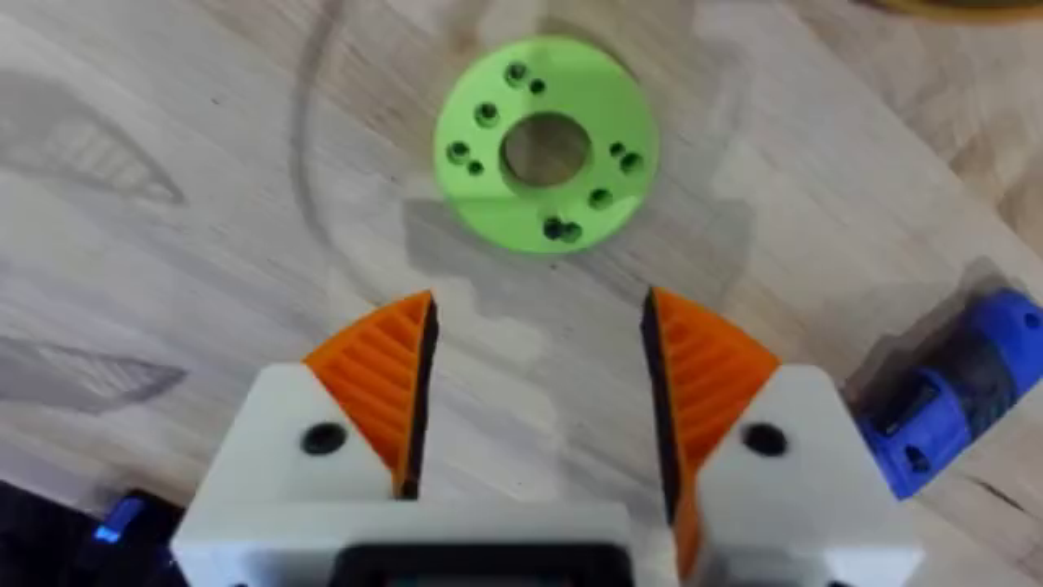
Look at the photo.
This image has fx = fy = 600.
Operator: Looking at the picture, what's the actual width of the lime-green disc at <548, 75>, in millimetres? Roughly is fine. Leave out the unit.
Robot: 86
